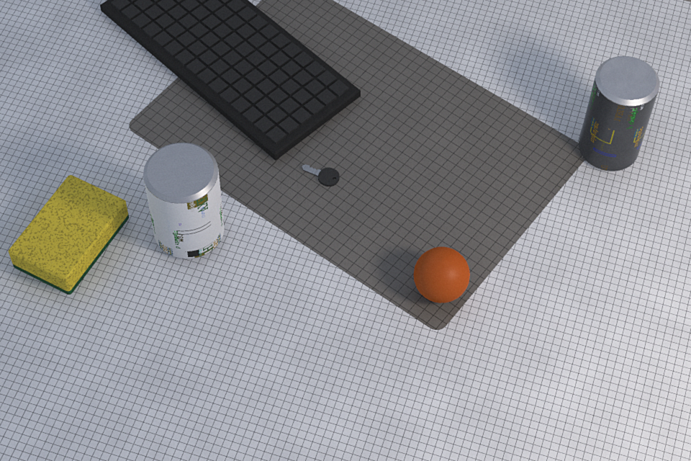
From the lens, the spot at (x=46, y=339) is about 1.39 m away.
The estimated depth of the ball at pixel (x=441, y=274) from the camera is 1.38 m.
The nearer to the camera, of the can at pixel (x=184, y=199) and the keyboard at pixel (x=240, y=65), is the can.
The vector from the spot at (x=146, y=82) to the key at pixel (x=324, y=175) has a length of 0.24 m.
The spot at (x=284, y=437) and the spot at (x=491, y=45) differ in depth, and the closer of them is the spot at (x=284, y=437).
The picture puts the key at pixel (x=324, y=175) at a depth of 1.50 m.
The direct distance between the spot at (x=165, y=56) and the ball at pixel (x=441, y=274) works out to 0.43 m.
